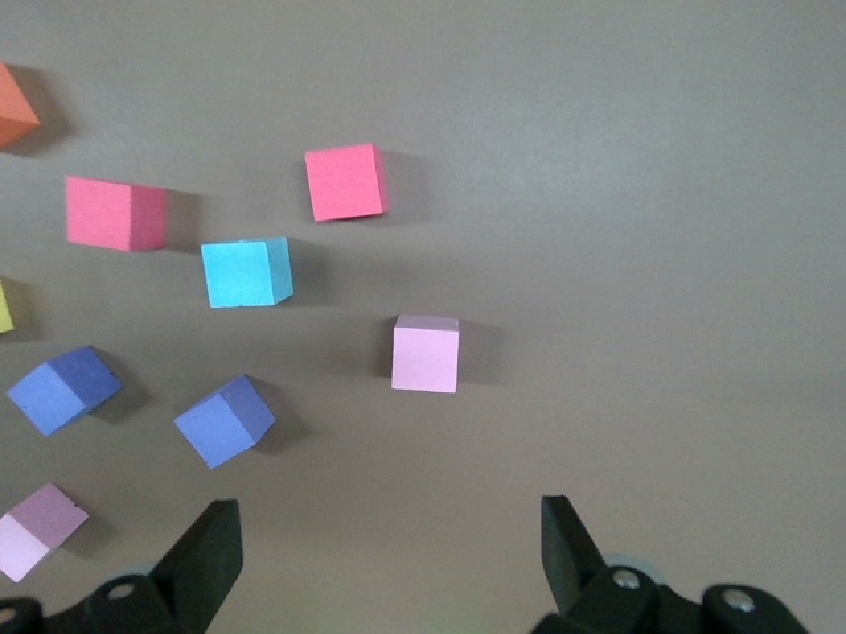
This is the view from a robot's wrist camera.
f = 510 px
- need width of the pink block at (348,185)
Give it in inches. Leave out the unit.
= 2.5
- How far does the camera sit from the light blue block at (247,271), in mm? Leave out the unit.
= 466
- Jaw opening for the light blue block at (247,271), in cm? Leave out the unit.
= 7.5
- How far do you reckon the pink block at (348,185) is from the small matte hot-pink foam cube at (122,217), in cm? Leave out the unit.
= 21.1
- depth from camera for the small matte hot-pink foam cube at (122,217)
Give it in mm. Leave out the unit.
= 462
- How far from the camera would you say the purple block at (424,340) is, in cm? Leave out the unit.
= 46.6
